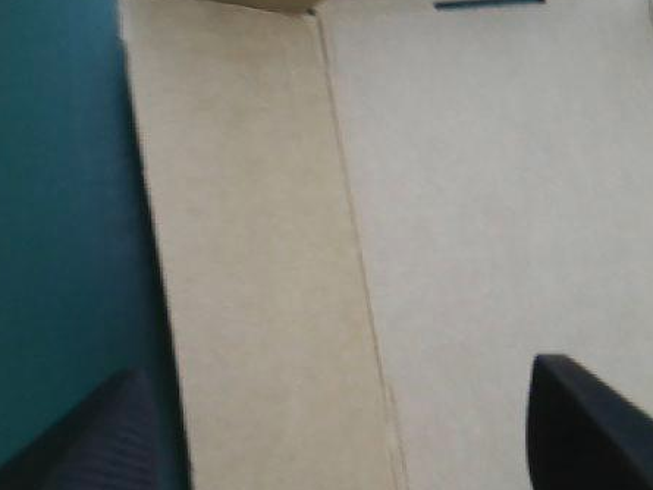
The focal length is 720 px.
Q1. What's the range from the camera to point (392, 16), in inches? Roughly is fine.
A1. 14 inches.

Q2. 6.1 inches: is point (603, 81) farther than that from the camera?
A2. Yes.

Q3. Give me the depth of point (115, 349). Report lengths in inches. Roughly is fine.
A3. 12 inches.

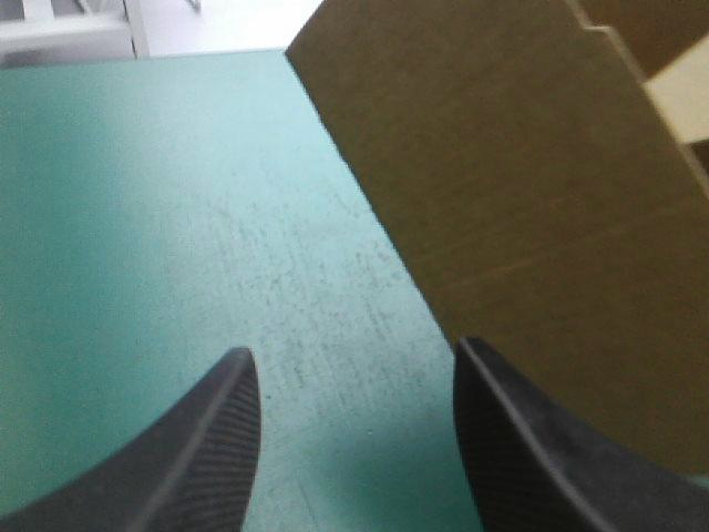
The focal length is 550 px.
Q4. What's the range from the camera to point (108, 435), in inches? Roughly is fine.
A4. 13 inches.

Q5. 6.4 inches: is point (340, 433) farther than that from the camera?
A5. Yes.

Q6. Give me the depth of point (238, 248). Report lengths in inches. Roughly is fine.
A6. 18 inches.

